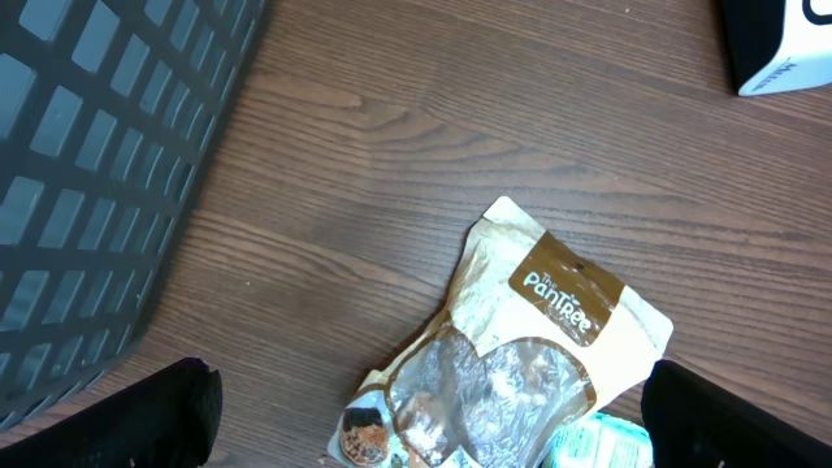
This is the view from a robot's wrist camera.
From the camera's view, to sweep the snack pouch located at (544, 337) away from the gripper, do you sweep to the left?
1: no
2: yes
1
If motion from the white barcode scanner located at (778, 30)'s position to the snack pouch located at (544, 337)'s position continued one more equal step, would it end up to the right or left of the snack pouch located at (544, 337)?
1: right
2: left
2
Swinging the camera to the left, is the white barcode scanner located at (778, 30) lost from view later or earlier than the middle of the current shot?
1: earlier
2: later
1
